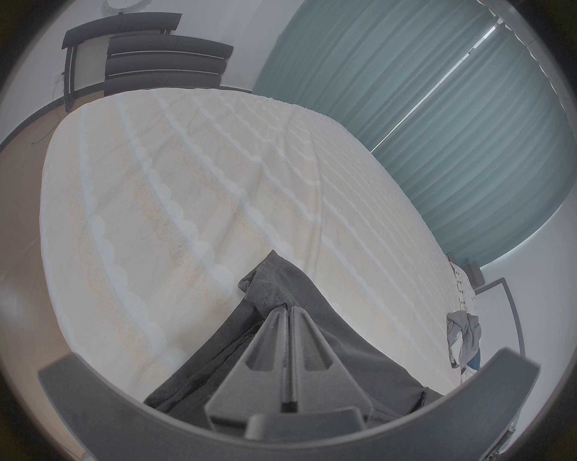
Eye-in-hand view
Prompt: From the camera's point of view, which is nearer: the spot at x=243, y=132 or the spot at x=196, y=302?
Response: the spot at x=196, y=302

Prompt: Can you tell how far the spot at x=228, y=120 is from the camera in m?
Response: around 0.272m

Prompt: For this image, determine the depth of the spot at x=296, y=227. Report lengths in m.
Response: around 0.213m

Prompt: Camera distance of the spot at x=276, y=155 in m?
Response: around 0.280m

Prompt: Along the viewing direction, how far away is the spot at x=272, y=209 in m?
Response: around 0.206m

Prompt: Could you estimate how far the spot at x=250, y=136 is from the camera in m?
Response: around 0.282m

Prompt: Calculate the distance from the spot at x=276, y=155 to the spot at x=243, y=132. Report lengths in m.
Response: around 0.087m

